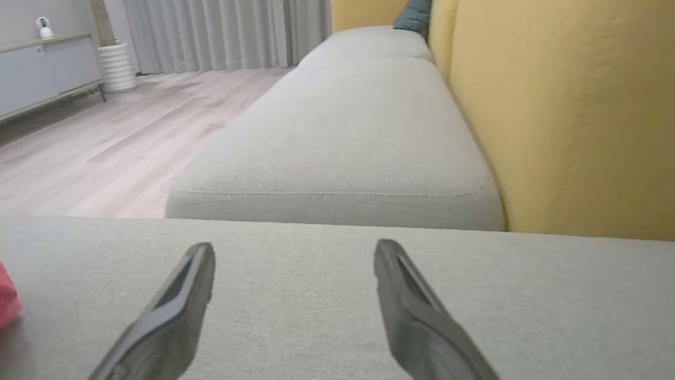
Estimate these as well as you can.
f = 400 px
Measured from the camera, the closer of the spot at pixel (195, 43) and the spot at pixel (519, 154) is the spot at pixel (519, 154).
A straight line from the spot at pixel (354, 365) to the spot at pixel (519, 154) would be 18.1 inches long.
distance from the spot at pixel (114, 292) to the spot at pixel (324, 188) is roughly 14.1 inches
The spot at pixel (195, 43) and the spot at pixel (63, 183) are 105.2 inches apart.
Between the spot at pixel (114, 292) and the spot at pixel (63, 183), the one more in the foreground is the spot at pixel (114, 292).
